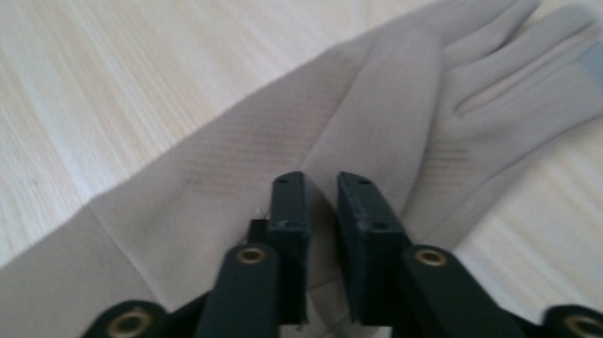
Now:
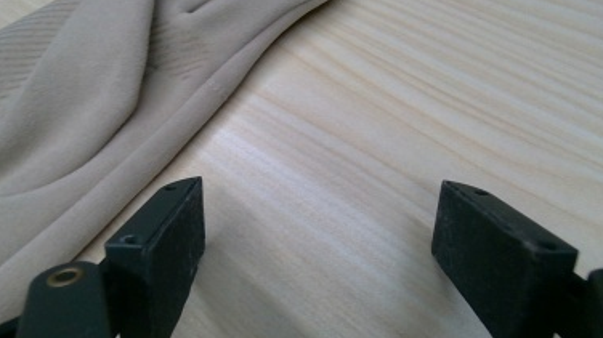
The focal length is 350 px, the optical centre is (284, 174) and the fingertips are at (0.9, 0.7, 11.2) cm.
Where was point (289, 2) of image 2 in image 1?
[569, 125]
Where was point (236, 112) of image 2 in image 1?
[480, 238]
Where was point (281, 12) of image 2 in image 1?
[556, 134]
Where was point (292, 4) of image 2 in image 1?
[571, 126]
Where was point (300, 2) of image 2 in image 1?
[579, 123]
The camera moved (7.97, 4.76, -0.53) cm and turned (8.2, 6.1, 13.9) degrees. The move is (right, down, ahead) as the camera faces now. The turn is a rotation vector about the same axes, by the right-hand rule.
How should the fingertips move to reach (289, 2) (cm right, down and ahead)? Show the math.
In image 1: (569, 125)
Lens distortion: small
Corrected for the turn = (569, 125) rotated by (-8.2, -6.1, -13.9) degrees = (495, 120)
Parallax in x = 495 − 289 = 206 px
Pixels from centre = 495 − 284 = 211 px
Depth = (focal length × move right − pixels from centre × move ahead) ÷ parallax = (350 × 7.97 − 211 × (-0.53)) ÷ 206 = (2789.5 − (-111.83)) ÷ 206 = 2901.33 ÷ 206 = 14.1 cm
Right of the camera = (x − centre x) × depth ÷ focal length = (289 − 284) × 14.1 ÷ 350 = 0.2 cm
Down from the camera = (y − centre y) × depth ÷ focal length = (2 − 174) × 14.1 ÷ 350 = -6.9 cm
From the fingertips = (right, down, depth) − fingertips = (0.2, -6.9, 14.1) − (0.9, 0.7, 11.2) = (-0.7, -7.6, 2.9) cm
Would the fingertips close on that exact spot? no
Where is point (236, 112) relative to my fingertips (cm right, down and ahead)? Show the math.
In image 1: (480, 238)
Lens distortion: small
Corrected for the turn = (480, 238) rotated by (-8.2, -6.1, -13.9) degrees = (453, 242)
Parallax in x = 453 − 236 = 217 px
Pixels from centre = 453 − 284 = 169 px
Depth = (focal length × move right − pixels from centre × move ahead) ÷ parallax = (350 × 7.97 − 169 × (-0.53)) ÷ 217 = (2789.5 − (-89.57)) ÷ 217 = 2879.07 ÷ 217 = 13.3 cm
Right of the camera = (x − centre x) × depth ÷ focal length = (236 − 284) × 13.3 ÷ 350 = -1.8 cm
Down from the camera = (y − centre y) × depth ÷ focal length = (112 − 174) × 13.3 ÷ 350 = -2.4 cm
From the fingertips = (right, down, depth) − fingertips = (-1.8, -2.4, 13.3) − (0.9, 0.7, 11.2) = (-2.7, -3.1, 2.1) cm
Would the fingertips close on that exact spot? no
